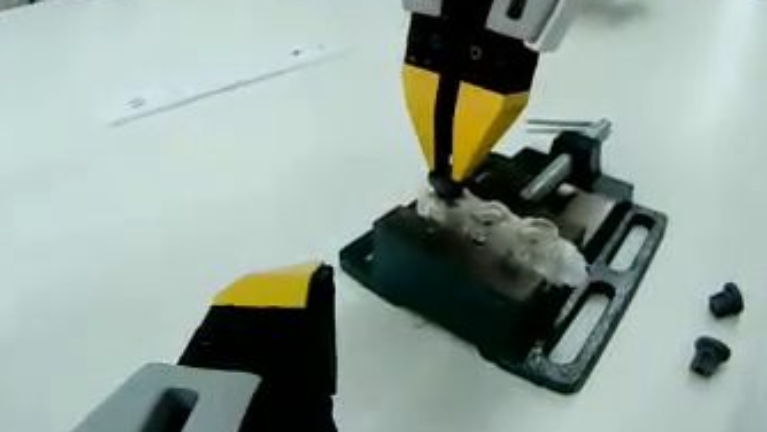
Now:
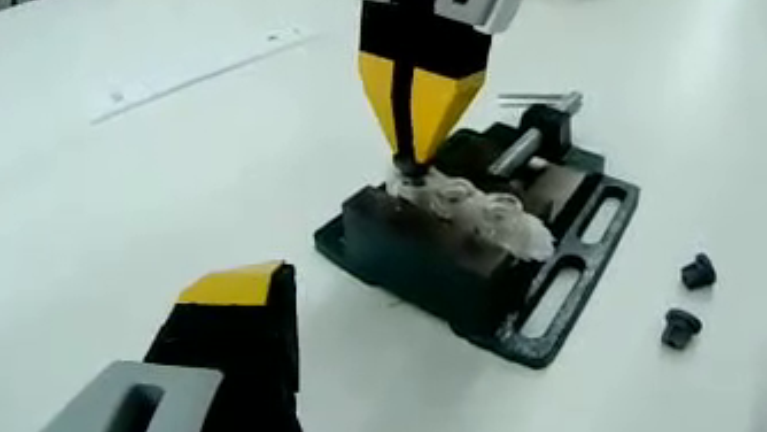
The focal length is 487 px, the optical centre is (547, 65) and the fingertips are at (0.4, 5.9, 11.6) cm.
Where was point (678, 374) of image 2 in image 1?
[706, 401]
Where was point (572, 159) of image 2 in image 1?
[602, 187]
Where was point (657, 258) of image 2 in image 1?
[684, 286]
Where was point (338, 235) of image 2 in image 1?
[366, 253]
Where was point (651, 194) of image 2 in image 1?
[677, 223]
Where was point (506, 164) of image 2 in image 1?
[537, 189]
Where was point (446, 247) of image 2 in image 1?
[479, 269]
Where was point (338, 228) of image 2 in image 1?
[366, 246]
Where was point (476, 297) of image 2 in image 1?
[507, 321]
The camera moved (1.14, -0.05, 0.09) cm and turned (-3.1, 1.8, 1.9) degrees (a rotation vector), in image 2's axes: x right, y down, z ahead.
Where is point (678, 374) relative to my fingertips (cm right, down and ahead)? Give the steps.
Match in image 1: (706, 401)
Lens distortion: too large to triangulate
Depth by eye ~ 18.7 cm
Right of the camera ~ 6.1 cm
Down from the camera ~ 14.4 cm
From the fingertips = (right, down, depth) - fingertips = (6.1, 14.4, 18.7) - (0.4, 5.9, 11.6) = (5.7, 8.5, 7.1) cm
Between the fingers? no
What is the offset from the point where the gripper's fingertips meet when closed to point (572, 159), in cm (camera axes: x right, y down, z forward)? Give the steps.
Match in image 1: (602, 187)
Lens distortion: small
Corrected for the turn = (602, 187) rotated by (3.1, -1.8, -1.9) degrees = (590, 157)
Shift in x = 590 - 572 = 18 px
Pixels from centre = 590 - 547 = 43 px
Depth = (focal length * move right - pixels from centre * move ahead) / shift = (487 * 1.14 - 43 * 0.09) / 18 = (555.18 - 3.87) / 18 = 551.31 / 18 = 30.6 cm
Right of the camera = (x - centre x) * depth / focal length = (572 - 547) * 30.6 / 487 = 1.6 cm
Down from the camera = (y - centre y) * depth / focal length = (159 - 65) * 30.6 / 487 = 5.9 cm
From the fingertips = (right, down, depth) - fingertips = (1.6, 5.9, 30.6) - (0.4, 5.9, 11.6) = (1.2, 0.0, 19.0) cm
Between the fingers? no
